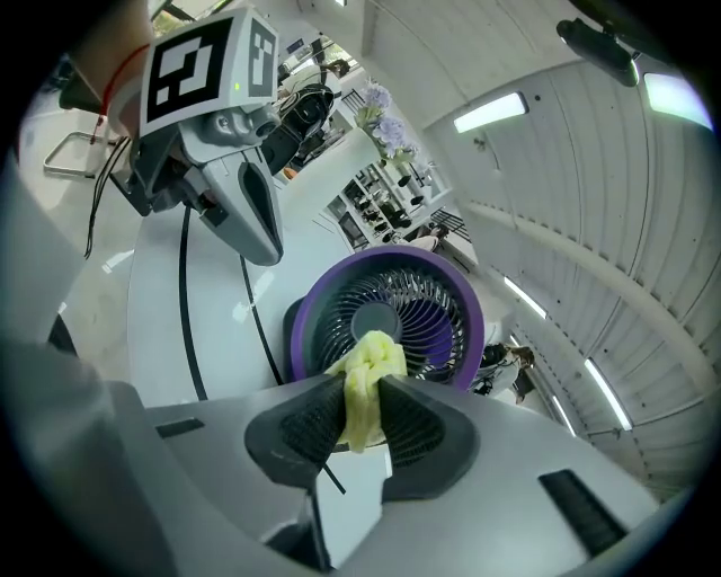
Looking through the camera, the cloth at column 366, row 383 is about 9 cm away.
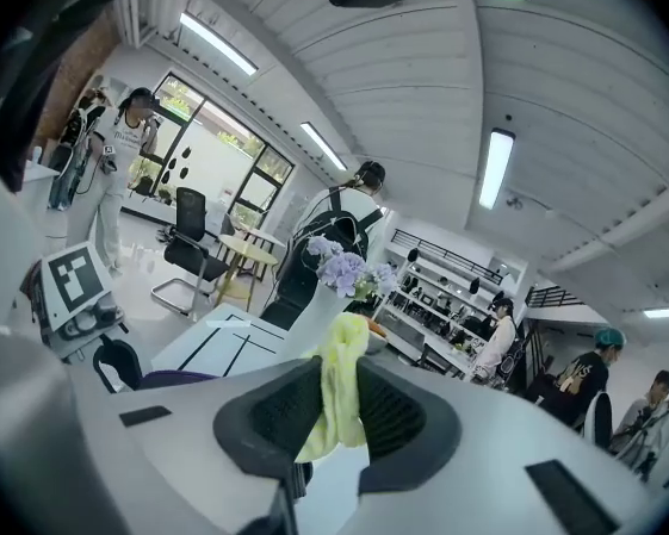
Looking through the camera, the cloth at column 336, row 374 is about 9 cm away.
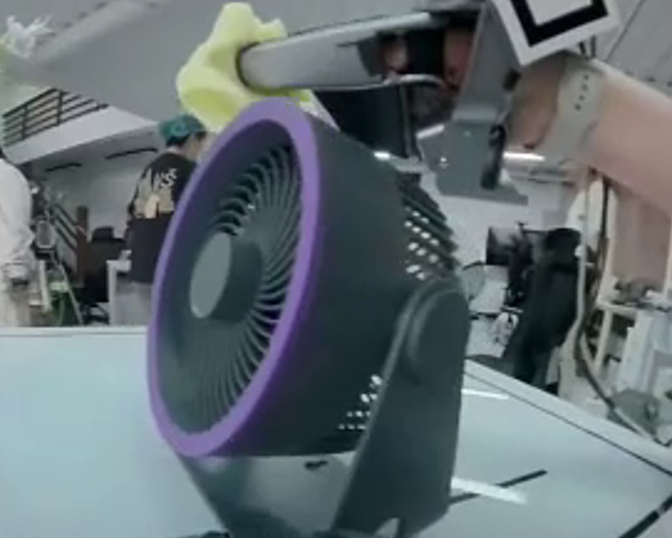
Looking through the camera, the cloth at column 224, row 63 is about 20 cm away.
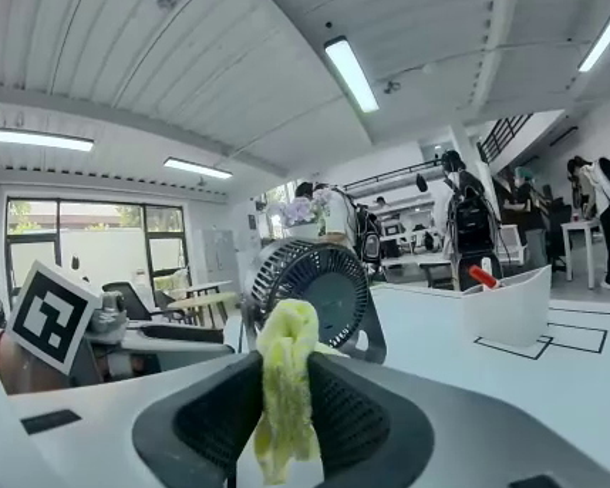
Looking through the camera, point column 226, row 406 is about 7 cm away.
